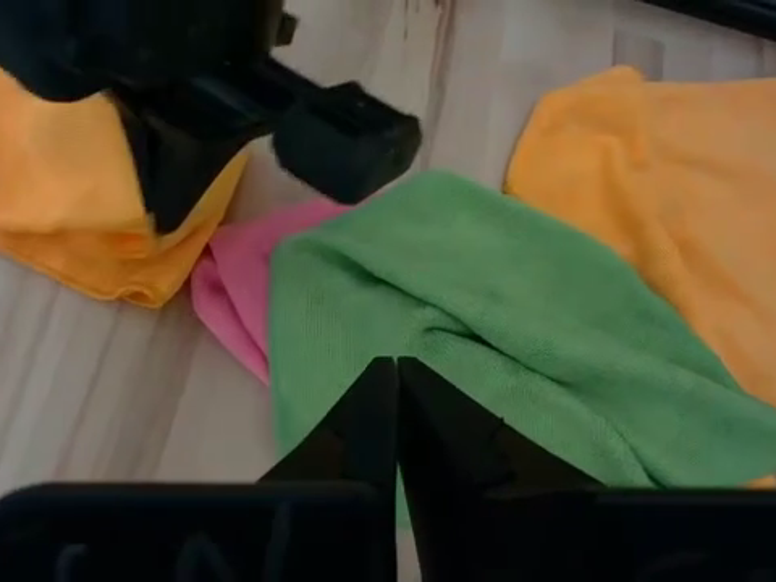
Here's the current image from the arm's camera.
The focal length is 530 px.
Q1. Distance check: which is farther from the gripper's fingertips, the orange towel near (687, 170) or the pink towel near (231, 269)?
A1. The orange towel

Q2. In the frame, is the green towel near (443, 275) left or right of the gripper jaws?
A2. Right

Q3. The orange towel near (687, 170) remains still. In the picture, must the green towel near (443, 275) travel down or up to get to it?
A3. Up

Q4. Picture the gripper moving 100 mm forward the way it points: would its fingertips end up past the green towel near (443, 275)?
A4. Nope

